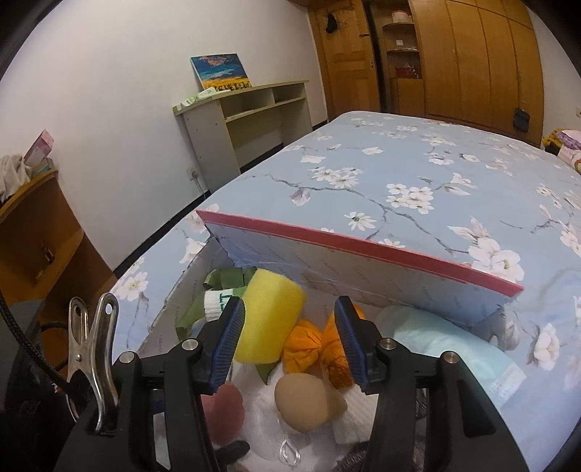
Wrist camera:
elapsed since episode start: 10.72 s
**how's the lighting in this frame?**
The scene is evenly and brightly lit, with the black gripper parts looking much darker than the rest.

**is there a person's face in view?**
No, no face visible.

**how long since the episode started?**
It's been 10.72 s since the episode started.

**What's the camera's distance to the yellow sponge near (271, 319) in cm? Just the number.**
14.5

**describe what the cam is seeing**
Black gripper fingers are over an open bin of mixed soft-looking items, including yellow, orange and green ones, on a bed with a pale blue floral cover, with wooden furniture behind.

